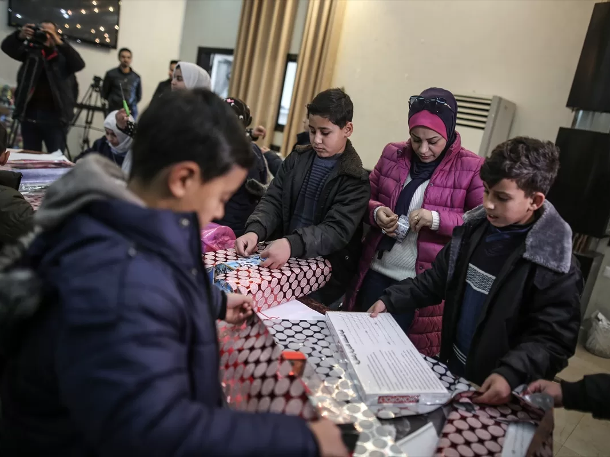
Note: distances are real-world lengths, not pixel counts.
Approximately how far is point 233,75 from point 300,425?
5475 mm

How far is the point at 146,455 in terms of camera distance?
0.51 meters

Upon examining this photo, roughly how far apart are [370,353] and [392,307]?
319mm

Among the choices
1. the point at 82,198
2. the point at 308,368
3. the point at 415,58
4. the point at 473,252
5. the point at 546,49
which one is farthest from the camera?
the point at 415,58

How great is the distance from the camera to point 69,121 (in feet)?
12.9

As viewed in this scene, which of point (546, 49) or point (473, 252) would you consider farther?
point (546, 49)

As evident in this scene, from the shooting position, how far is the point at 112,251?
566mm

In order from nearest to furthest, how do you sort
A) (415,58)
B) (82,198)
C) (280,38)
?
(82,198) → (415,58) → (280,38)

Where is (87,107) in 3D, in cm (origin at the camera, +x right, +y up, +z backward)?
(-293, 163, -601)

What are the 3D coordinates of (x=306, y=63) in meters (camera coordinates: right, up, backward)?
(0.02, 1.79, -4.75)

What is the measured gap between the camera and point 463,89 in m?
3.78

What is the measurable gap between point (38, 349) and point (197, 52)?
22.0ft

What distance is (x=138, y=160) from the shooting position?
2.17 ft

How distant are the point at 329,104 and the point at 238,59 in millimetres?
4317

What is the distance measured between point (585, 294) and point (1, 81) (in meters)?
6.88

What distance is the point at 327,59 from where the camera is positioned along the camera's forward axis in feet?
15.3

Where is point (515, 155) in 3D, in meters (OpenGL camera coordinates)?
(0.56, 0.19, -1.14)

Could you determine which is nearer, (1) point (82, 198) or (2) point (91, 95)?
(1) point (82, 198)

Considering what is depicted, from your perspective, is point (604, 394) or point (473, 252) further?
point (473, 252)

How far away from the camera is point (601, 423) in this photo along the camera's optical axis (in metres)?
2.36

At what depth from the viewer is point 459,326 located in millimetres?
1309

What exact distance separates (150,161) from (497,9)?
385 centimetres

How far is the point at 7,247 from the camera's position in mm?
705
